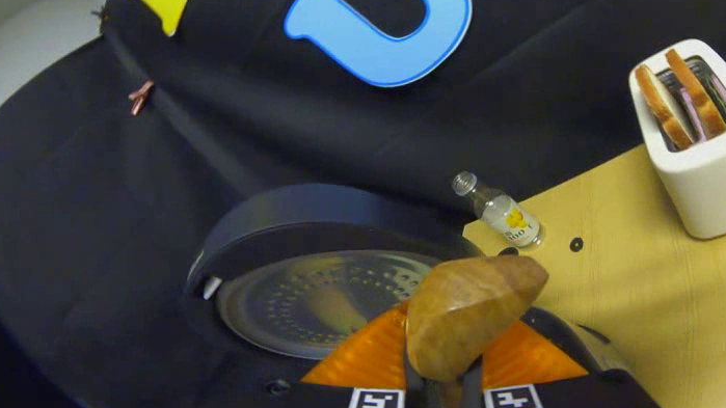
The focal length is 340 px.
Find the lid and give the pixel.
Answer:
(323, 289)

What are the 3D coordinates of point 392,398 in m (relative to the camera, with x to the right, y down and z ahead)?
(0.004, 0.063, 0.078)

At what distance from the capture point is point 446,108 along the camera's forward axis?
0.558 meters

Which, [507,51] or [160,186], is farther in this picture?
[160,186]

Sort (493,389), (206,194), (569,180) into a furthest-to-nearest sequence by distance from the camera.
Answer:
(206,194) > (569,180) > (493,389)

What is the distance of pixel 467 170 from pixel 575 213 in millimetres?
234

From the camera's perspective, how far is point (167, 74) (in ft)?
2.466

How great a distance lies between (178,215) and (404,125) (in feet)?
2.606

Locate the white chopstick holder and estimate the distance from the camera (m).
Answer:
(710, 170), 0.161 m

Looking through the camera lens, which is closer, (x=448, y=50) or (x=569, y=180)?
(x=448, y=50)

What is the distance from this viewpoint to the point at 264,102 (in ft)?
2.297

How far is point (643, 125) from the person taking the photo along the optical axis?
25.5cm

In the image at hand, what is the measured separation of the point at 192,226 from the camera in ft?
3.155

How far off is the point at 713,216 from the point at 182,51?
1.062 meters

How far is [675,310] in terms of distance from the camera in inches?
9.23

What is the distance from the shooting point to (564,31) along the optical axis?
0.375m

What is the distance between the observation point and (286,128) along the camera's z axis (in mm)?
726

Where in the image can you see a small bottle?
(503,217)

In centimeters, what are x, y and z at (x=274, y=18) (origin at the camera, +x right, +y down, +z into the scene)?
(-19.8, -39.8, 54.8)

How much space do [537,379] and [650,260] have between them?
0.397 metres
